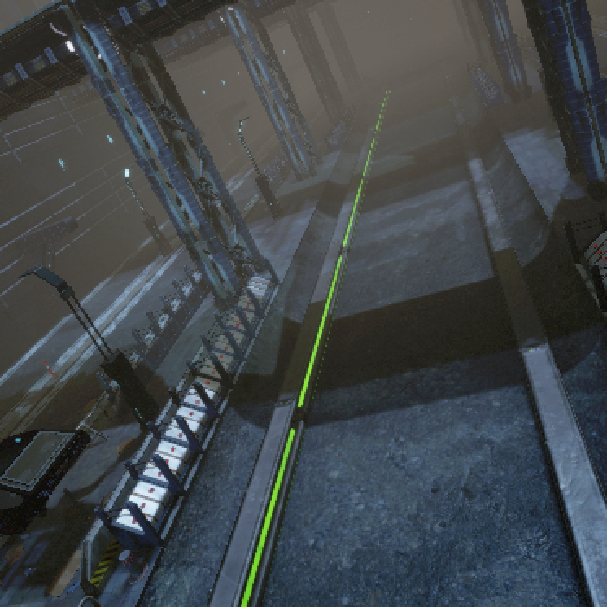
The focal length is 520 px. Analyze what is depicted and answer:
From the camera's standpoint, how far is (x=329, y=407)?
15210 mm

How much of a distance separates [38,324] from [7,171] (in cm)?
854

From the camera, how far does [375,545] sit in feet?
36.6

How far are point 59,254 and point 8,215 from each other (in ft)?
11.3

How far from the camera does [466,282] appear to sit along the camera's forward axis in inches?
683

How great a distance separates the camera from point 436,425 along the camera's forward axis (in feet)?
42.4

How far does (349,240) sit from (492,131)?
35.6 ft

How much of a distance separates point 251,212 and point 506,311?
19993 millimetres

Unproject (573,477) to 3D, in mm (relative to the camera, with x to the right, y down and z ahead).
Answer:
(4731, 2941, 9567)

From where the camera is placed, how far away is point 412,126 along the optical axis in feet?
124

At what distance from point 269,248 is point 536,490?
55.6 feet

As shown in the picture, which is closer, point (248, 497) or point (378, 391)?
point (248, 497)

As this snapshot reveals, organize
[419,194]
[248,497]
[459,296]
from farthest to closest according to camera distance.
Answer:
[419,194] → [459,296] → [248,497]

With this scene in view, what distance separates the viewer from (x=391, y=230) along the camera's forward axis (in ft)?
77.0

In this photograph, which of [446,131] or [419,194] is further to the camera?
[446,131]

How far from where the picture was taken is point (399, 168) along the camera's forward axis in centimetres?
3057

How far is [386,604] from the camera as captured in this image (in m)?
10.1

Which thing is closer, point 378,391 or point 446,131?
point 378,391

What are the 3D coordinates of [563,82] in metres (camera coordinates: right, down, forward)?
(7.55, -6.42, 14.02)

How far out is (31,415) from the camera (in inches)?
810

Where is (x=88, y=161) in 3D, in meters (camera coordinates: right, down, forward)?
(-14.28, -9.59, 33.98)

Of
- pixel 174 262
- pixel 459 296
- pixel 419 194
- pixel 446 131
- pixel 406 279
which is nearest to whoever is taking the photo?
pixel 459 296

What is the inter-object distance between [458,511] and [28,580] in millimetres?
9753
